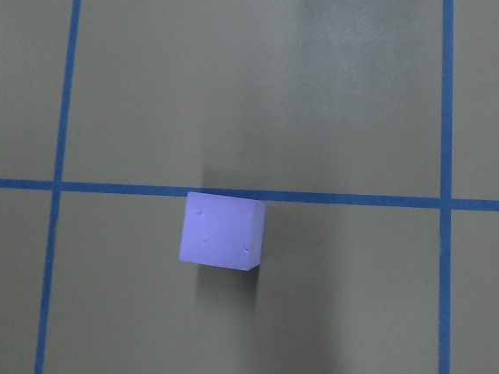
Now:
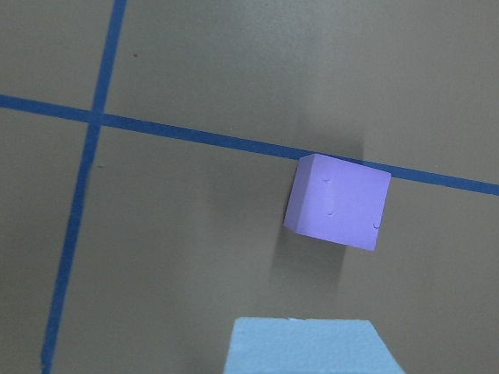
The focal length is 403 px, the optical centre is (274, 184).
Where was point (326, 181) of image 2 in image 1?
[200, 214]
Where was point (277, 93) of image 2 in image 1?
[187, 146]
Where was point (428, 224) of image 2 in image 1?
[335, 241]
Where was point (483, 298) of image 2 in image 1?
[403, 310]
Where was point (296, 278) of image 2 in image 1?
[216, 300]
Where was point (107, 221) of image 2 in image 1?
[68, 264]
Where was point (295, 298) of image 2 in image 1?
[217, 318]
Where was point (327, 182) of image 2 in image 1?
[201, 215]
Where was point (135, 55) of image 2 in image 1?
[81, 135]
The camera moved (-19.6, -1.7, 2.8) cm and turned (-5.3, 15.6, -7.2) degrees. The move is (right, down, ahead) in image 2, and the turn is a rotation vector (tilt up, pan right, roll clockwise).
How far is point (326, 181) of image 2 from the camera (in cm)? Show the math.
In image 1: (200, 214)
Lens distortion: small
Without the rotation = (200, 214) rotated by (5.3, -15.6, 7.2) degrees = (77, 160)
Shift in x = 77 - 326 = -249 px
Pixels from centre = 77 - 274 = -197 px
Depth = (focal length × move right - pixels from centre × move ahead) / shift = (403 × (-19.6) - (-197) × 2.8) / (-249) = (-7898.8 - (-551.6)) / (-249) = -7347.2 / (-249) = 29.5 cm
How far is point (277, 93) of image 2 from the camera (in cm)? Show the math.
In image 1: (187, 146)
Lens distortion: small
Without the rotation = (187, 146) rotated by (5.3, -15.6, 7.2) degrees = (68, 82)
Shift in x = 68 - 277 = -209 px
Pixels from centre = 68 - 274 = -206 px
Depth = (focal length × move right - pixels from centre × move ahead) / shift = (403 × (-19.6) - (-206) × 2.8) / (-209) = (-7898.8 - (-576.8)) / (-209) = -7322 / (-209) = 35.0 cm
